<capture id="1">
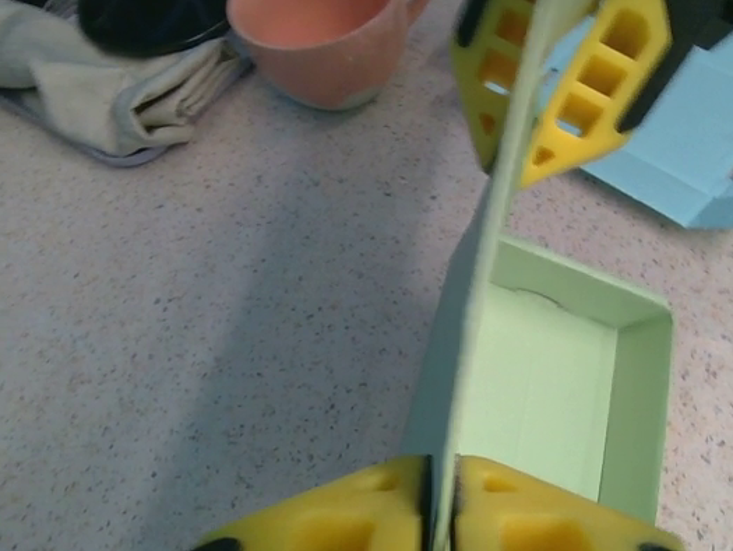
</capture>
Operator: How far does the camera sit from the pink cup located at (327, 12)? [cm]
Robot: 39.8
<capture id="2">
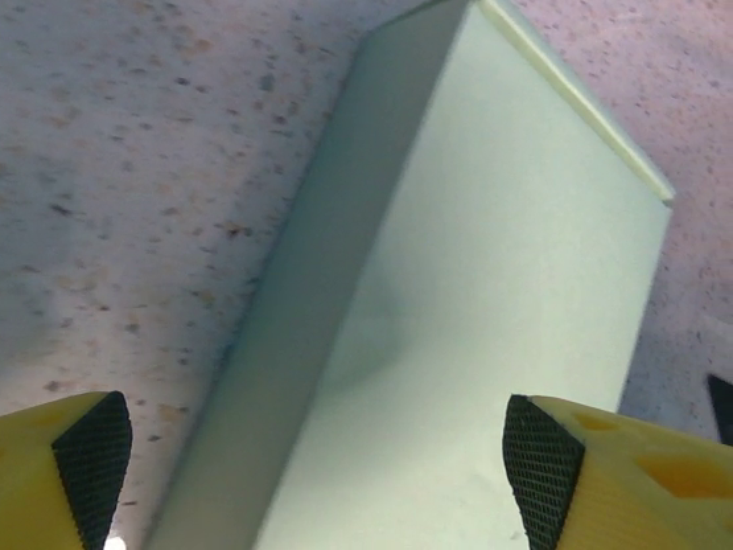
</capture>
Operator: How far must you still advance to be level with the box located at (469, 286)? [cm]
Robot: 3.0
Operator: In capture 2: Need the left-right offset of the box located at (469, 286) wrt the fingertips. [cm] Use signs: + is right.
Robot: 3.4
